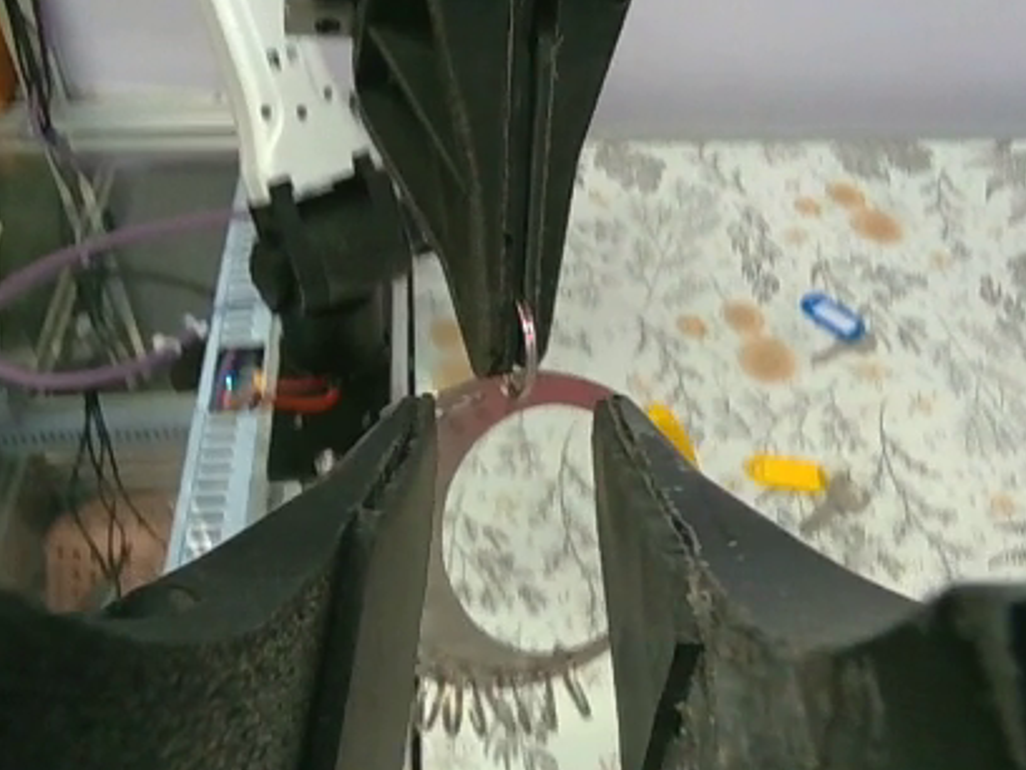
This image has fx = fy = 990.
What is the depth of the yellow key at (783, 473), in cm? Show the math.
Real size ~ 4.7 cm
Edge pixels: (745, 467), (824, 480)
Size in pixels = sqrt((824 - 745)**2 + (480 - 467)**2) = 80 px
Depth = focal length * real size / size in pixels = 990 * 4.7 / 80 = 58.2 cm
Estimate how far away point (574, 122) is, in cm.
19.3
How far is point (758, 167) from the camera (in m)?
0.80
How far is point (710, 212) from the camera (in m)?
0.76
